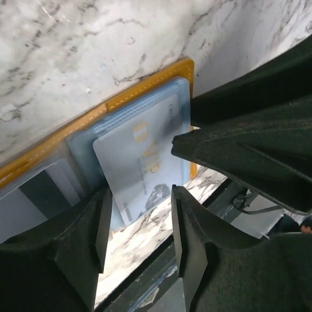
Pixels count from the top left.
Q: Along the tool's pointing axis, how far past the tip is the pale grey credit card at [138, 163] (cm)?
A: 1.3 cm
